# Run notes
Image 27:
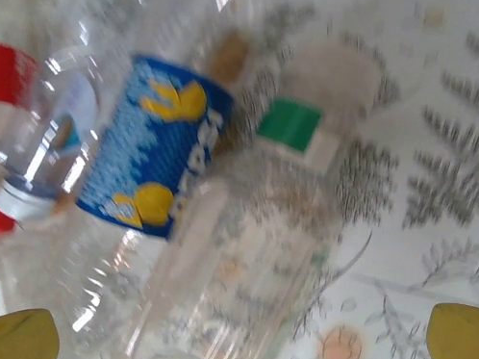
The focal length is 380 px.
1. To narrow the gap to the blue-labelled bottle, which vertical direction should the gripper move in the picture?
up
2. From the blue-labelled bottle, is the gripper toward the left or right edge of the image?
right
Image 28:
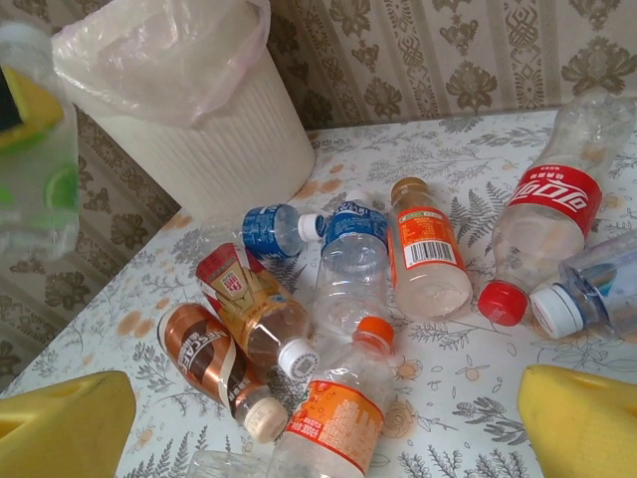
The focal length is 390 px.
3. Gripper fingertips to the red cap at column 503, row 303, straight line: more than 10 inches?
nope
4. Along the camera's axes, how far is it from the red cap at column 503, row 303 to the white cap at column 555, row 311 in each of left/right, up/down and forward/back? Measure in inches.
1.0 inches to the right, 0.1 inches down and 0.7 inches back
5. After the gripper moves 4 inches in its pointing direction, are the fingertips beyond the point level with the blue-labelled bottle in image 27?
nope
